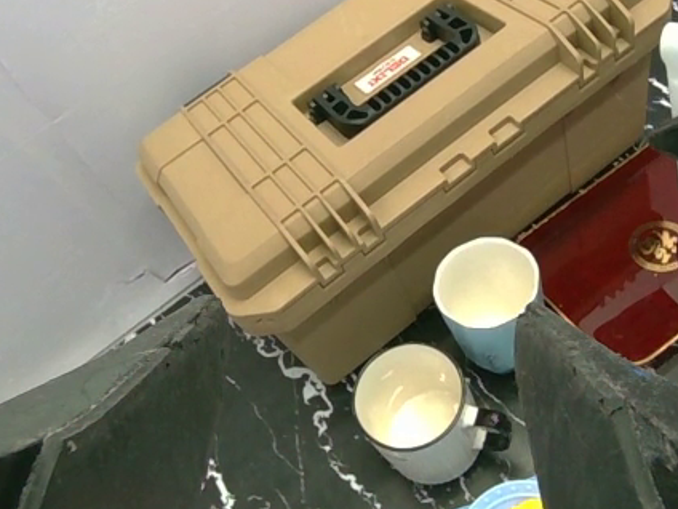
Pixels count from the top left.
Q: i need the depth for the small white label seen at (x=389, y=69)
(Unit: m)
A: 0.581 meters
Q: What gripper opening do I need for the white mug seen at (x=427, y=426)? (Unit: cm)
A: 11.3 centimeters
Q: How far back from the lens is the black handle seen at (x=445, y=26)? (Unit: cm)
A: 57.0 centimeters
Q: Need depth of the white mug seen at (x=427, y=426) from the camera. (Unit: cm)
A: 50.9 centimeters
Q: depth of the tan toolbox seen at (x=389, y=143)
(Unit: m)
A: 0.509 meters
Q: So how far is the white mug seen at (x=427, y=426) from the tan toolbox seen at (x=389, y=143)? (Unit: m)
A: 0.210 meters
